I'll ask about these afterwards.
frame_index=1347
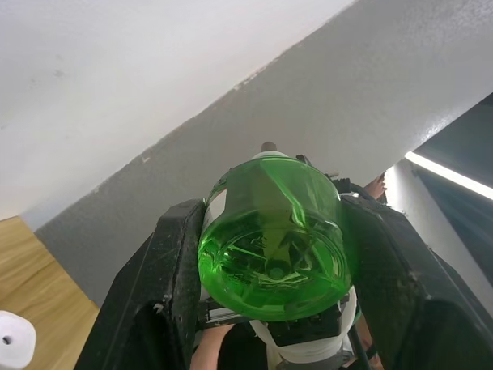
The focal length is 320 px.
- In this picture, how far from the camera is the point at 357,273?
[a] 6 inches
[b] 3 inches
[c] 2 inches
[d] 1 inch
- [b]
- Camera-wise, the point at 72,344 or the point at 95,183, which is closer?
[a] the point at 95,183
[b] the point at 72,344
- [b]
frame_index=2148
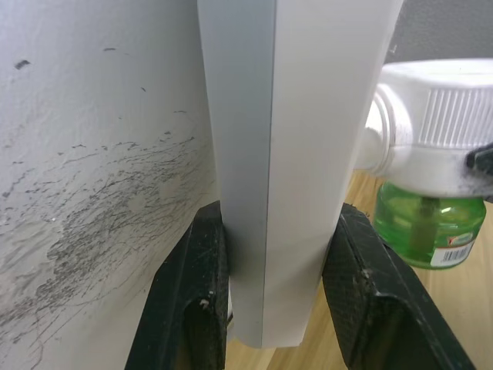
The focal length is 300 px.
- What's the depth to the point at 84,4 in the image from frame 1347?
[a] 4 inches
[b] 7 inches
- [b]
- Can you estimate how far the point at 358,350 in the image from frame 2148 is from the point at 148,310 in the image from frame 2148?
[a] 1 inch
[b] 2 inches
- [b]
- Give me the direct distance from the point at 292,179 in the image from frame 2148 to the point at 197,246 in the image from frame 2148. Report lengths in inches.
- 1 inch
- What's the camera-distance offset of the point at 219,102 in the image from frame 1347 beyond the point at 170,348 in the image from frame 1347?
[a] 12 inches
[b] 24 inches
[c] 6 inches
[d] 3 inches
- [b]
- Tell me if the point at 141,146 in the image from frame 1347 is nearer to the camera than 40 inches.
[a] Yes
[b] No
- [a]
